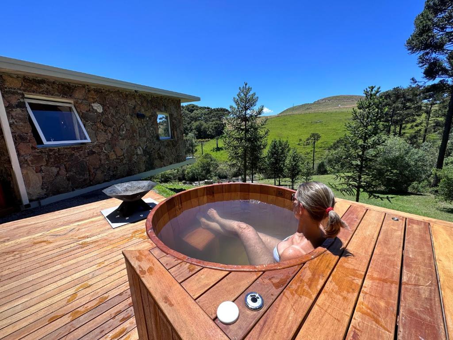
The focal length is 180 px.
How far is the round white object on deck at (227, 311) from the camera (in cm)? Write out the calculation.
Edges: (227, 300), (227, 324)
Physical size ≈ 10.0 cm
Apparent size = 324 − 300 = 24 px
Distance = focal length × physical size ÷ apparent size = 180 × 10.0 ÷ 24 = 75.0 cm
